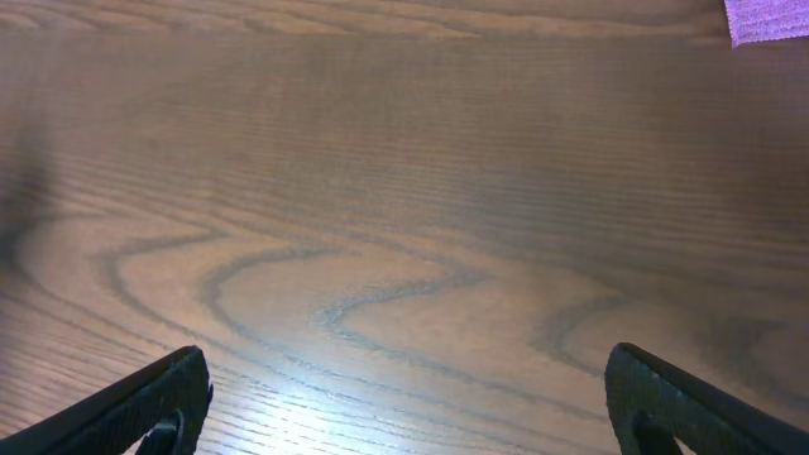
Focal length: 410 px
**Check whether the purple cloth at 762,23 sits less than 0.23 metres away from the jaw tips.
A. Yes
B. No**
B

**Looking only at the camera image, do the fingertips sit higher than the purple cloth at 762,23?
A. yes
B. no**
B

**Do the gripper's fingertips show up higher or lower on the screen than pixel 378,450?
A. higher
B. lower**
A

